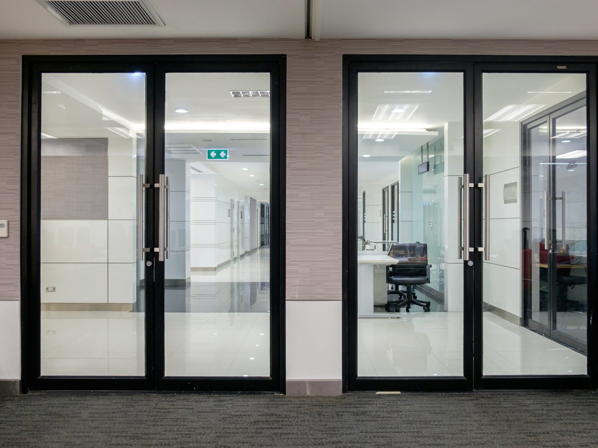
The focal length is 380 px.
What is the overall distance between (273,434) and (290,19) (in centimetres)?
294

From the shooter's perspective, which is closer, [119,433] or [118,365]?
[119,433]

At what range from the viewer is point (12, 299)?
3.20 meters

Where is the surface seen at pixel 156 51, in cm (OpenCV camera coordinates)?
(-119, -145, 321)

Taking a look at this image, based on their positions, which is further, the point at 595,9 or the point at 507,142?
the point at 507,142

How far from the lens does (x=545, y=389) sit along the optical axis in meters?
3.14

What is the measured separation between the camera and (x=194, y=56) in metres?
3.22

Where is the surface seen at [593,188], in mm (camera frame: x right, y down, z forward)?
(2499, -300, 3167)

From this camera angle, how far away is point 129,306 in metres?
3.36

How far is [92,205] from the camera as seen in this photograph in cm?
332

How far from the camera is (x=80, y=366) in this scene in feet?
10.9

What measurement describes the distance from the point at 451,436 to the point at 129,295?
274 centimetres

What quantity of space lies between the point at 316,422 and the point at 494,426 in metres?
1.22

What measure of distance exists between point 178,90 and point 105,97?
0.63 meters

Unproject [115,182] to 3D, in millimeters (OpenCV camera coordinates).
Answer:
(-1584, -361, 3323)

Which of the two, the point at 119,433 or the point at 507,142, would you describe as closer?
the point at 119,433

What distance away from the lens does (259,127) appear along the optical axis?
3.30 metres

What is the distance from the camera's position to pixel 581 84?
323 cm

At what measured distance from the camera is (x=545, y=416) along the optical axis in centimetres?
273

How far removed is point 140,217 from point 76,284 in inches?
32.6

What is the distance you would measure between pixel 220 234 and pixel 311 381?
1.56 metres
